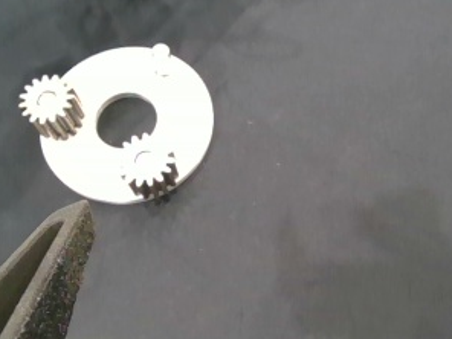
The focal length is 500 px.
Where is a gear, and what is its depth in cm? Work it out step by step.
Pixel: (49, 100)
Edges: (31, 83), (75, 132)
Size in the image = sqrt((75 - 31)^2 + (132 - 83)^2) = 66 px
True size: about 4.8 cm
Distance = focal length * true size / size in the image = 500 * 4.8 / 66 = 36.4 cm
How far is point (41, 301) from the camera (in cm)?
9.3
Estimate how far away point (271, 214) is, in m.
0.38
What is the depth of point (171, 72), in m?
0.41
